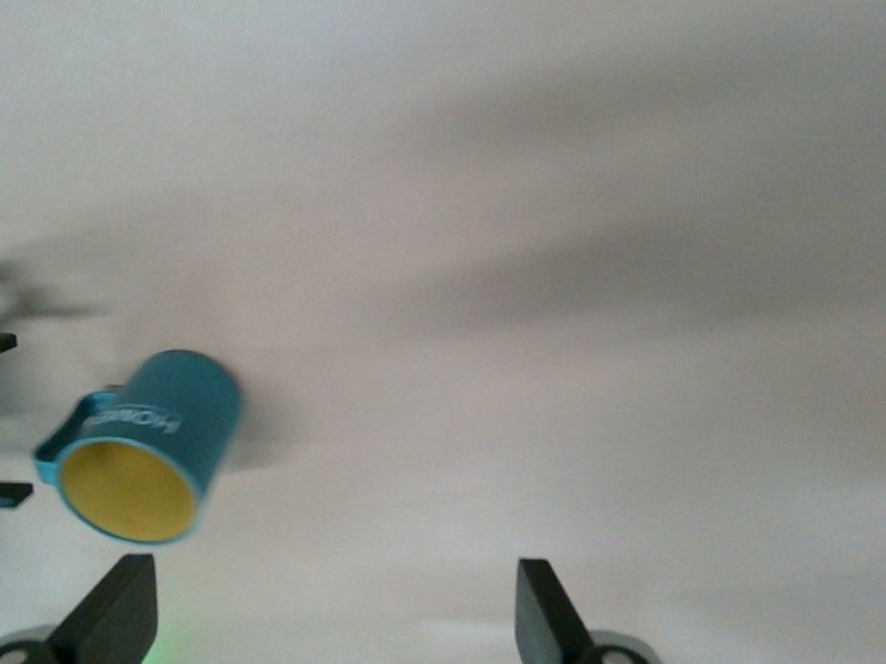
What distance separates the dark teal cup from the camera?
The camera is separated from the dark teal cup by 0.356 m.

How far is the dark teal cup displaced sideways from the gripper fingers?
In the left-right direction, the dark teal cup is displaced from the claw by 0.145 m to the left.

